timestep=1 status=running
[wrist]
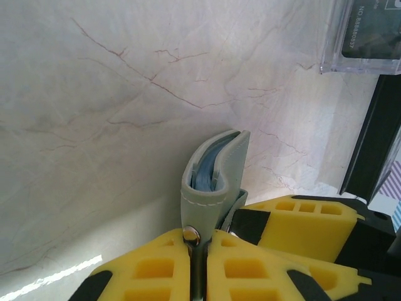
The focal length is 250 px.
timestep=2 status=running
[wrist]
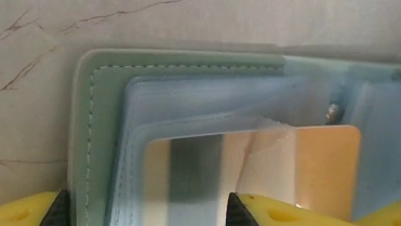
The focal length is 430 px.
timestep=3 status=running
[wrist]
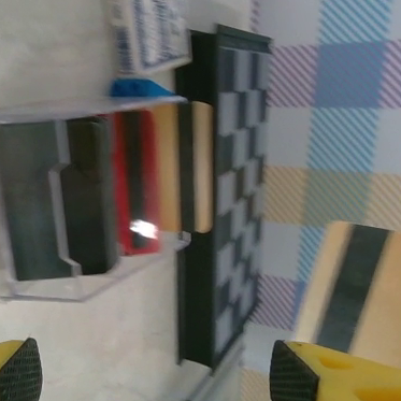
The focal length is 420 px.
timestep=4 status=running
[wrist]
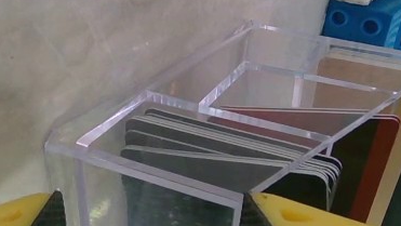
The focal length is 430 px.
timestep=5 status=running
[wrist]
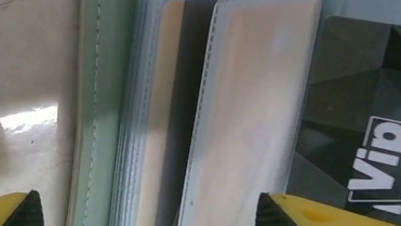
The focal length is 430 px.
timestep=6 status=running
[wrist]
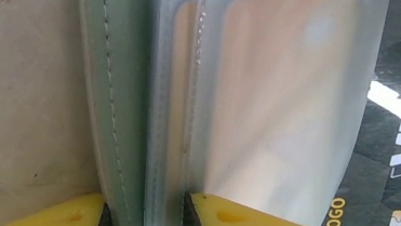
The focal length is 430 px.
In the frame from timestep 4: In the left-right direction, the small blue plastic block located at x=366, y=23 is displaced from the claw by 11.0 centimetres to the right.
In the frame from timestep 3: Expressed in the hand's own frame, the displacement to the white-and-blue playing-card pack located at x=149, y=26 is 0.2 centimetres to the left, 5.4 centimetres up and 26.8 centimetres forward.
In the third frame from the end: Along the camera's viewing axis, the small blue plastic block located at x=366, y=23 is 21.3 centimetres out.
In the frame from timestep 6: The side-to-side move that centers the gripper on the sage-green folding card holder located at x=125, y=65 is 0.5 centimetres to the left.
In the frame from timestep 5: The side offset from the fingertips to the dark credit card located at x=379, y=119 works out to 6.9 centimetres to the right.
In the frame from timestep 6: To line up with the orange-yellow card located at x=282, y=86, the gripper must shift right.
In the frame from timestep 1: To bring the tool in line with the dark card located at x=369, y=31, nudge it right.
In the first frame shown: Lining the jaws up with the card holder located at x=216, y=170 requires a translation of 0.7 centimetres to the right and 2.4 centimetres up.
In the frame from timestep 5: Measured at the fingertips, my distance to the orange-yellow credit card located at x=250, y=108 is 4.2 centimetres.
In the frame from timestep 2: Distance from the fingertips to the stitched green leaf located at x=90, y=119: 2.5 centimetres.
